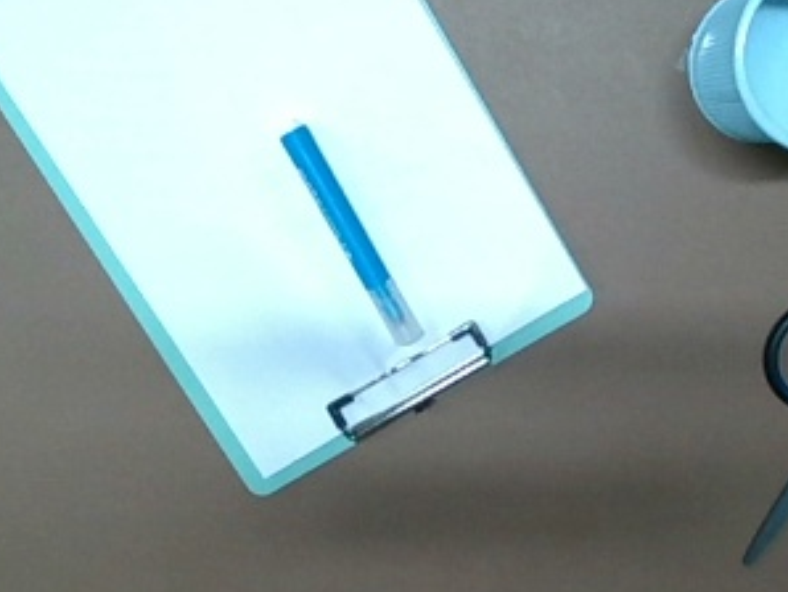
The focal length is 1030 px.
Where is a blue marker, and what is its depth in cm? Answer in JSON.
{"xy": [302, 146], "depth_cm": 53.0}
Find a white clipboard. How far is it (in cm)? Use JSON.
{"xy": [231, 6], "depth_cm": 53.1}
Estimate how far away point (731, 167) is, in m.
0.544
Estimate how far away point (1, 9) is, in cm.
53.3
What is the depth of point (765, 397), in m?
0.568
